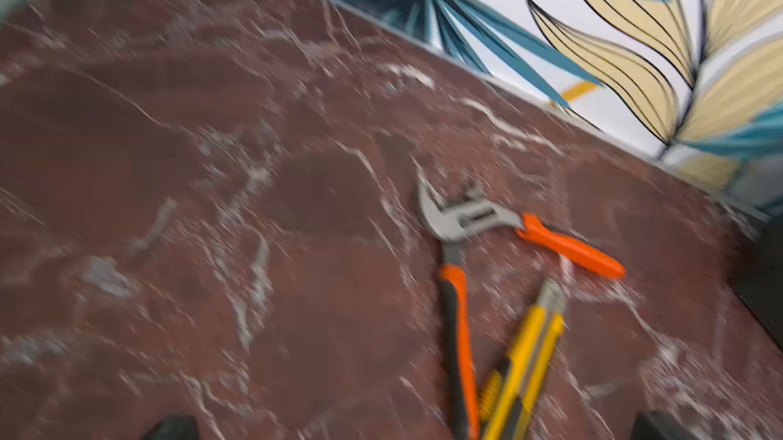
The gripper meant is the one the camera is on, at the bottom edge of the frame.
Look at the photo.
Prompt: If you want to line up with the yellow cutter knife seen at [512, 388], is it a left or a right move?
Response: right

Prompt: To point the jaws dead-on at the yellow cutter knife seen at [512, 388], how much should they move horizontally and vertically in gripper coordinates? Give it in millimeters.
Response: Move 69 mm to the right and 180 mm down.

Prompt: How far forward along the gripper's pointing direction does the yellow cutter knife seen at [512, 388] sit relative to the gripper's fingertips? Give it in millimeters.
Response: I'd say 158 mm.

